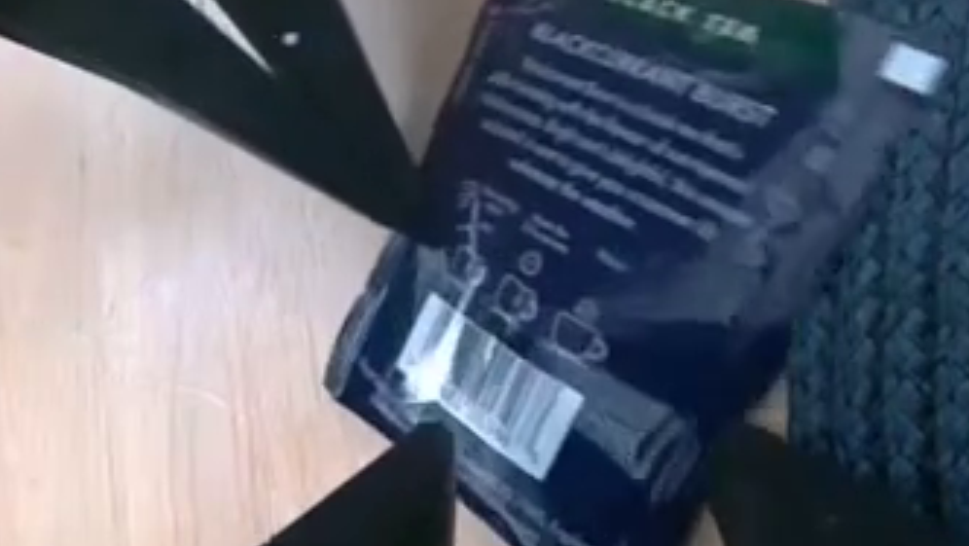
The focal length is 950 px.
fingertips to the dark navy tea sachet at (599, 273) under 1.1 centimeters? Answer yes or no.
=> No
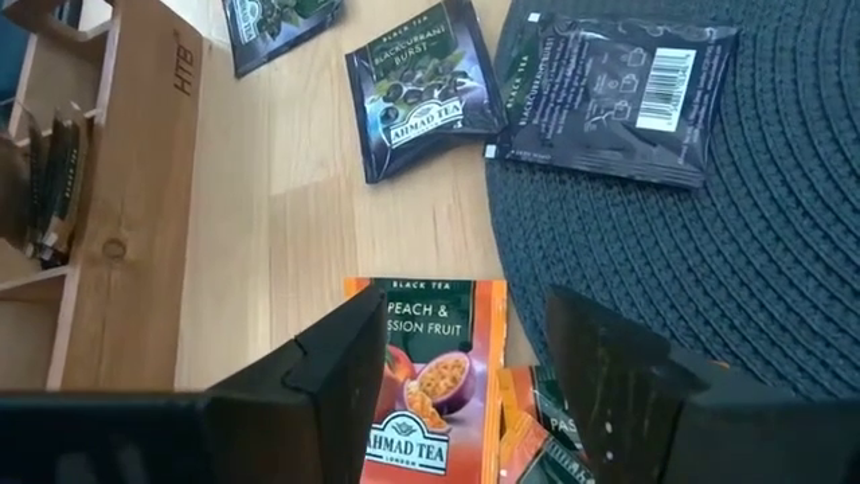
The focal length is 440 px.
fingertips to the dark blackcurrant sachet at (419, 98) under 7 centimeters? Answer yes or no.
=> No
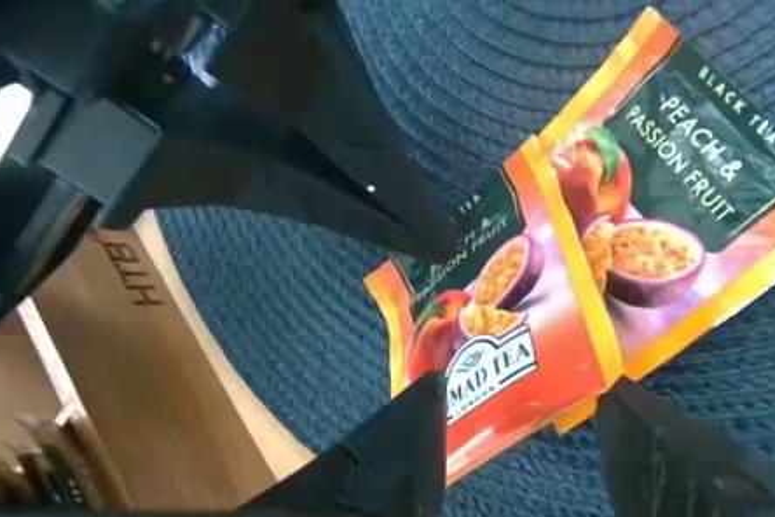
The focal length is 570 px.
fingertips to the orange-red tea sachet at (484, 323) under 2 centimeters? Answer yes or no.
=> No
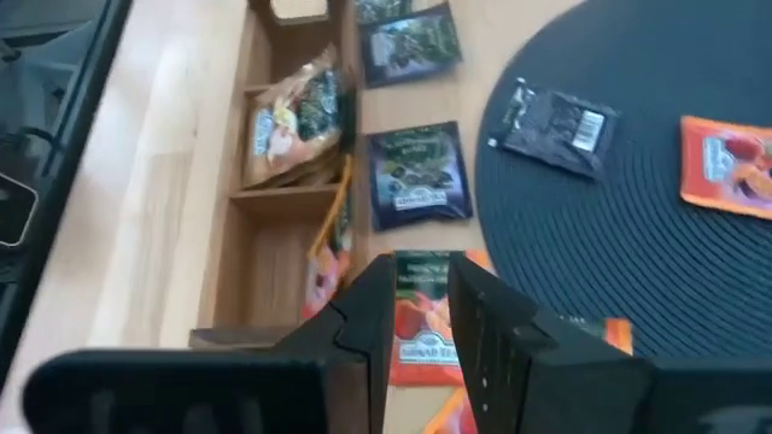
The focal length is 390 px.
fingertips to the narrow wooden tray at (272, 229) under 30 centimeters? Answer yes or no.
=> Yes
